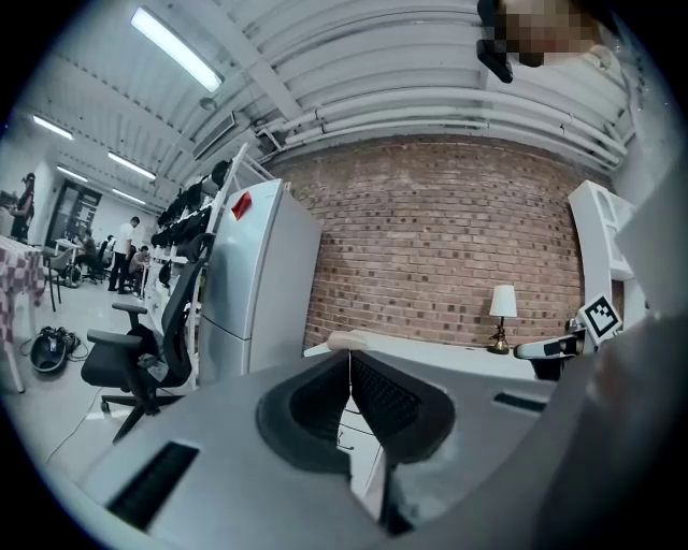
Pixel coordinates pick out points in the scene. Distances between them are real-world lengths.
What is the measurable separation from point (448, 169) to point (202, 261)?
1749 mm

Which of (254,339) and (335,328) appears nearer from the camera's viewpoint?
(254,339)

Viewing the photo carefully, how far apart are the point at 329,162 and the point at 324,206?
1.814ft

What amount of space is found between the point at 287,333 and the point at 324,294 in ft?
1.29

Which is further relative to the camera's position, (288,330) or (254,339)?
(288,330)

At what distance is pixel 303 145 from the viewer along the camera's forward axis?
5.557 feet

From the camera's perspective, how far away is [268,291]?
0.79 metres

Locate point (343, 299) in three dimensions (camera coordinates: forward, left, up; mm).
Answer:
(1160, 16, -189)

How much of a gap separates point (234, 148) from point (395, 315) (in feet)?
8.65

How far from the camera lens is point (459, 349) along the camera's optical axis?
0.77 m

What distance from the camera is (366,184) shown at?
1.28 meters

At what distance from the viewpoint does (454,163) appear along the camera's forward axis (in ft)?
3.42

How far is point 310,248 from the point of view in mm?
1121

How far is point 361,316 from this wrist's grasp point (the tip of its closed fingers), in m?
1.02

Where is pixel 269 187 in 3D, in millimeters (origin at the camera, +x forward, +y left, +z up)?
(777, 416, 468)

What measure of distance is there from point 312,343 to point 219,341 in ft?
2.13

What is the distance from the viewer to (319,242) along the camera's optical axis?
4.042 feet

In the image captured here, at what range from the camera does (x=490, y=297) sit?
0.82 metres

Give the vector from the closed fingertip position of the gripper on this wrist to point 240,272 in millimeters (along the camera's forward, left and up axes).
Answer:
(619, 535, 57)

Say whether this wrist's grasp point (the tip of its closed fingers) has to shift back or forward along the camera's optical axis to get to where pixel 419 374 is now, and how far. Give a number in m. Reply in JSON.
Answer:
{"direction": "back", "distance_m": 0.052}

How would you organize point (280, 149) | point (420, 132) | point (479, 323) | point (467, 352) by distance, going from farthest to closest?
point (280, 149) → point (420, 132) → point (479, 323) → point (467, 352)

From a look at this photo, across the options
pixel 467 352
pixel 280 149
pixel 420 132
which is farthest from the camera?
pixel 280 149

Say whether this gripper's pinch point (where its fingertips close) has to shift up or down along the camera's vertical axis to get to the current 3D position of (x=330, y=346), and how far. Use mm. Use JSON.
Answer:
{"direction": "down", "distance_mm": 232}

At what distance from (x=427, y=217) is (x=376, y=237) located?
0.40m

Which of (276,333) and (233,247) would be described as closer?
(233,247)

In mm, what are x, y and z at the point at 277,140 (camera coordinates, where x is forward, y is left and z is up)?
(1466, 772, 1520)

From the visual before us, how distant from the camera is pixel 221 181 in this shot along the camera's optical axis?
904mm
